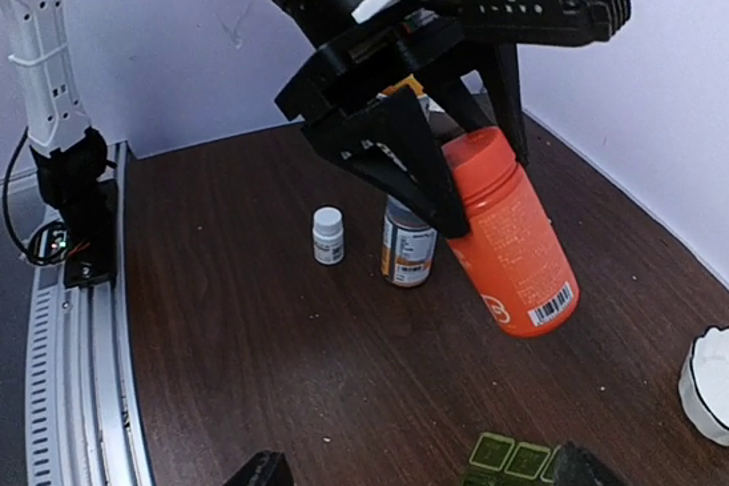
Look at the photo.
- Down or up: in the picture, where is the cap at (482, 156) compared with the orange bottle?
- up
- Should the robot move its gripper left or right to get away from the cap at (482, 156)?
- left
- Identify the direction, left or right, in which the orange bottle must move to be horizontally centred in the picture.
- left
